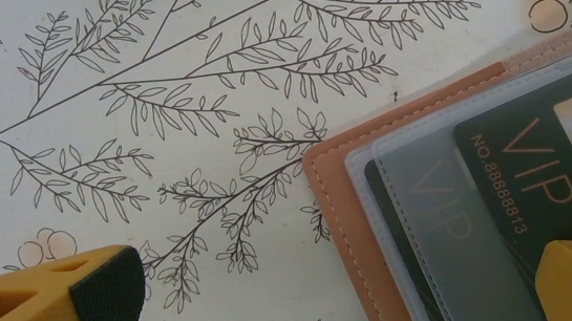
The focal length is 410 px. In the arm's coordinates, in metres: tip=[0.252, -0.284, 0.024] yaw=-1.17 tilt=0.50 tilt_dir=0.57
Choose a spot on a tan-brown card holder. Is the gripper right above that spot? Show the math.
Tan-brown card holder: pixel (357, 226)
Where the gripper would land: (345, 245)
Gap right in the picture ≈ 0.003 m
Gap up in the picture ≈ 0.005 m
Picture right, in the arm's axes = (cos(yaw), sin(yaw)) = (cos(-1.17), sin(-1.17)) = (0.390, -0.921)
Picture up, in the arm's axes = (-sin(yaw), cos(yaw)) = (0.921, 0.390)
Move = gap right * picture right + gap up * picture up = 0.003 * (0.390, -0.921) + 0.005 * (0.921, 0.390) = (0.006, -0.001) m
Goal = tip + move = (0.252, -0.284) + (0.006, -0.001) = (0.258, -0.285) m
Distance to move = sqrt(0.006^2 + (-0.001)^2) = 0.006 m
Lined up (within 0.02 m)? 0.006 < 0.02, so yes
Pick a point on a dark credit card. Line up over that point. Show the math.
Dark credit card: pixel (546, 174)
Where the gripper would land: (345, 245)
Gap right in the picture ≈ 0.047 m
Gap up in the picture ≈ 0.019 m
Picture right, in the arm's axes = (cos(yaw), sin(yaw)) = (cos(-1.17), sin(-1.17)) = (0.390, -0.921)
Picture up, in the arm's axes = (-sin(yaw), cos(yaw)) = (0.921, 0.390)
Move = gap right * picture right + gap up * picture up = 0.047 * (0.390, -0.921) + 0.019 * (0.921, 0.390) = (0.036, -0.036) m
Goal = tip + move = (0.252, -0.284) + (0.036, -0.036) = (0.288, -0.320) m
Distance to move = sqrt(0.036^2 + (-0.036)^2) = 0.051 m
Lined up to begin with (within 0.02 m)? 0.051 >= 0.02, so no
